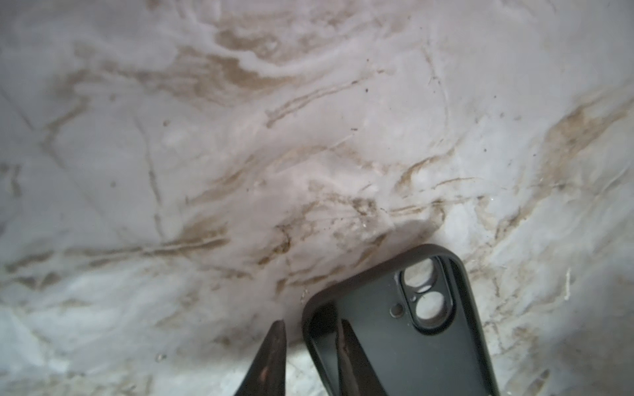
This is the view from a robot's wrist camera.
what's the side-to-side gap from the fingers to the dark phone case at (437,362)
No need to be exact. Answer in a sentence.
The sideways correction needed to align the end effector with the dark phone case at (437,362) is 6 cm to the right.
